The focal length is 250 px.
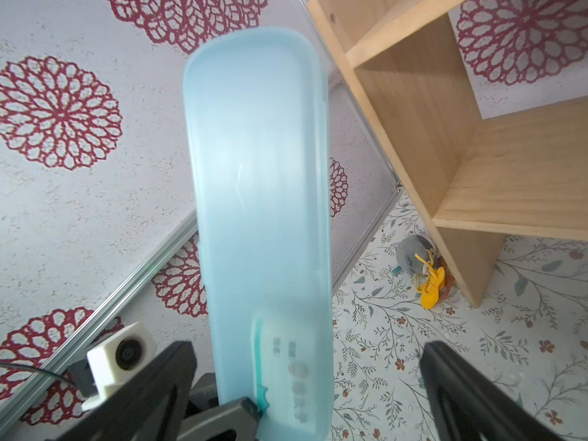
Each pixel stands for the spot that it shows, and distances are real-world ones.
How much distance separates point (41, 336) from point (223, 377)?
51.1 centimetres

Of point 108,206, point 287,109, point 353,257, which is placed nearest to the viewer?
point 287,109

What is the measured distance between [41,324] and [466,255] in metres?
0.732

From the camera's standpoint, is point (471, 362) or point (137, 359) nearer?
point (137, 359)

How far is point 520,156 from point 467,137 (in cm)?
8.0

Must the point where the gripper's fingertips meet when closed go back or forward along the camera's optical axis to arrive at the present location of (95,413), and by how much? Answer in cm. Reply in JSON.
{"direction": "back", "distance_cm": 3.1}

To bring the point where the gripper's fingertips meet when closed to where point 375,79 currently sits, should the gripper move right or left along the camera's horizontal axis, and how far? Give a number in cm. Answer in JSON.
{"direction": "right", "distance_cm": 7.8}

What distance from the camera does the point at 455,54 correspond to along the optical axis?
32.2 cm

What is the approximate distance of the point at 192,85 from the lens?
0.439 feet

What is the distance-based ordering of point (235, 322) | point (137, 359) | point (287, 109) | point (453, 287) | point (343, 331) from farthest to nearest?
1. point (343, 331)
2. point (453, 287)
3. point (137, 359)
4. point (235, 322)
5. point (287, 109)

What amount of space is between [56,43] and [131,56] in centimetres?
10.2

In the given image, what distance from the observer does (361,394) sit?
1.457 feet

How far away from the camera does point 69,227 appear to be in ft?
1.530

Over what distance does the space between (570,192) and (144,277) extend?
2.125 feet

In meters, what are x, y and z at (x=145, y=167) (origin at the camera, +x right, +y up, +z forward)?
(-0.294, 0.099, 0.507)

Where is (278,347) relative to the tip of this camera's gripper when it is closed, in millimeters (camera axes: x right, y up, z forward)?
(-15, -23, 56)

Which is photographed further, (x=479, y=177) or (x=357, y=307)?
(x=357, y=307)

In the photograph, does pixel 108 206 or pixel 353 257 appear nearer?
pixel 108 206

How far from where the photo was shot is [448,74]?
315 millimetres

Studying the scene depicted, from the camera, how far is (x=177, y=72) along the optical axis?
512mm

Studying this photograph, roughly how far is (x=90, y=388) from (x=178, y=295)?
40.1cm

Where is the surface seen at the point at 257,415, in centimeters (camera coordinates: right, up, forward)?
(-2.2, -11.5, 16.0)

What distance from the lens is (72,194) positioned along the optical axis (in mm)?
462

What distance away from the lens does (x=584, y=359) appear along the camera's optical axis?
292 millimetres

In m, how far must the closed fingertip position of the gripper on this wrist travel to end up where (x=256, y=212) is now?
0.074

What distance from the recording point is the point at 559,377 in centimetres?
29.6

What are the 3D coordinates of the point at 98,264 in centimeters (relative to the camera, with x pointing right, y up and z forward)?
(-37.1, -7.8, 49.3)
